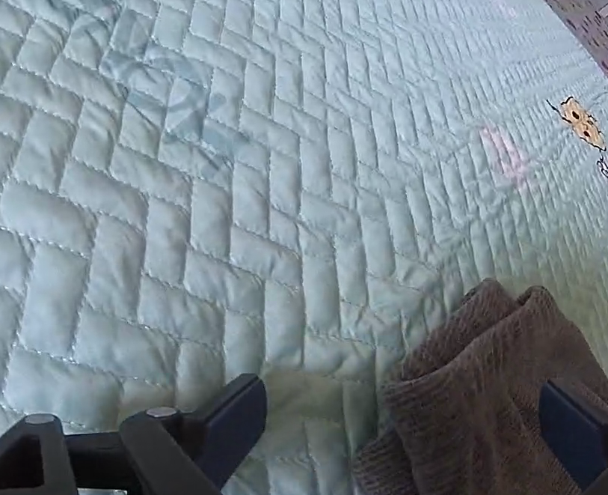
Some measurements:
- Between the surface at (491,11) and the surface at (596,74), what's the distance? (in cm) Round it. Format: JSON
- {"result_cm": 32}
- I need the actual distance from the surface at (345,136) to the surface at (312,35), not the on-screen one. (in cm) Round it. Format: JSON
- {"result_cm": 7}
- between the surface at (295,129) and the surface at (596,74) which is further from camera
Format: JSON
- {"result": "surface at (596,74)"}
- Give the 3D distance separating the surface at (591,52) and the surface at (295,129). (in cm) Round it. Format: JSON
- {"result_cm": 85}
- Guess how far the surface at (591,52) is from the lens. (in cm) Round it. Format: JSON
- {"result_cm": 85}
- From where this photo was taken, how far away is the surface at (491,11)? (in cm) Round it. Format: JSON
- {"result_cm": 54}
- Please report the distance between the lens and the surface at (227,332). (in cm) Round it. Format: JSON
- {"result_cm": 17}
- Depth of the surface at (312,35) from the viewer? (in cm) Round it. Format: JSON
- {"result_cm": 28}
